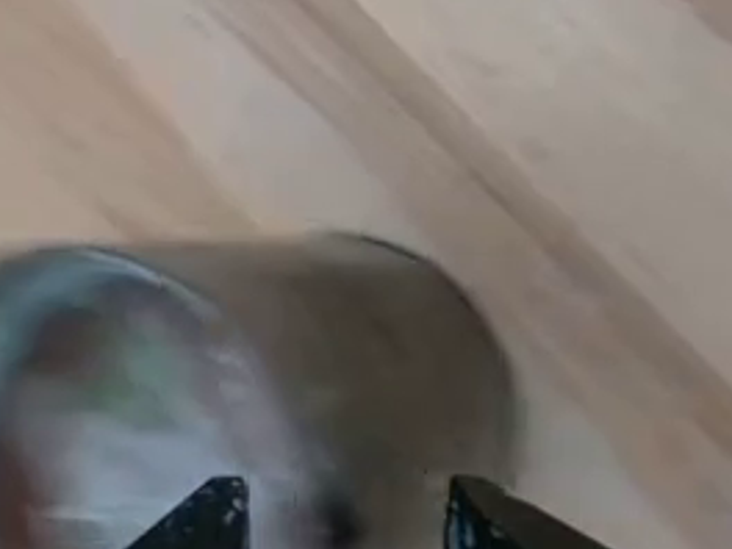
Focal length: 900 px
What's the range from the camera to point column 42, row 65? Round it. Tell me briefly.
0.21m or so.
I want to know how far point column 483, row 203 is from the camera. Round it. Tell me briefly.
Its depth is about 0.18m.
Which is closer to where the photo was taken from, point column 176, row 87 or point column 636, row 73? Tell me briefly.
The closer one is point column 636, row 73.
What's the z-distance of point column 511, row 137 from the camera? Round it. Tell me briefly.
It's about 0.18m away.
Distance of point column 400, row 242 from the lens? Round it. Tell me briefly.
It's about 0.19m away.
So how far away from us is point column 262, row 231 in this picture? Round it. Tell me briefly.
It's 0.20m away.
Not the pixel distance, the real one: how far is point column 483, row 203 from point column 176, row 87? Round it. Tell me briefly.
I'd say 0.07m.
